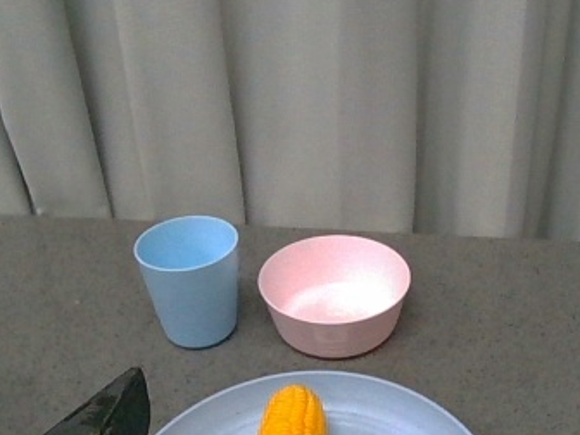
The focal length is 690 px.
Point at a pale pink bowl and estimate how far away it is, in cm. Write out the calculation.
Location: (335, 287)
Endpoints: (263, 296), (404, 296)
Apparent span = 404 − 263 = 141 px
True span ≈ 11.2 cm
Depth = focal length × true span ÷ apparent span = 690 × 11.2 ÷ 141 = 54.8 cm
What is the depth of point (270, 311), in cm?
52.6
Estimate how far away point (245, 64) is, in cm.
62.6
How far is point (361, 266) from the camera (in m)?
0.59
